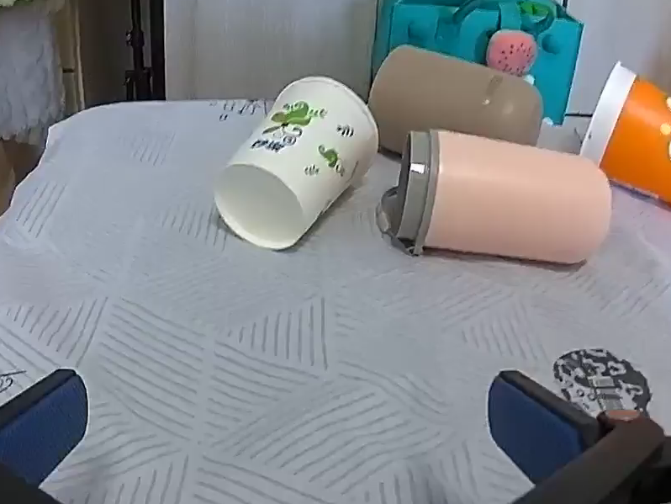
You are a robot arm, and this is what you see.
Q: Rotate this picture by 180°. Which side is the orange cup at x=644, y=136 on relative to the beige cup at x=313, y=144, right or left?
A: left
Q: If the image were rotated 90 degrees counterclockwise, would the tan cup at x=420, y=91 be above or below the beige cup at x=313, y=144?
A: above
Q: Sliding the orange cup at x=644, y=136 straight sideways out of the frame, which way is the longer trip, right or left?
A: left
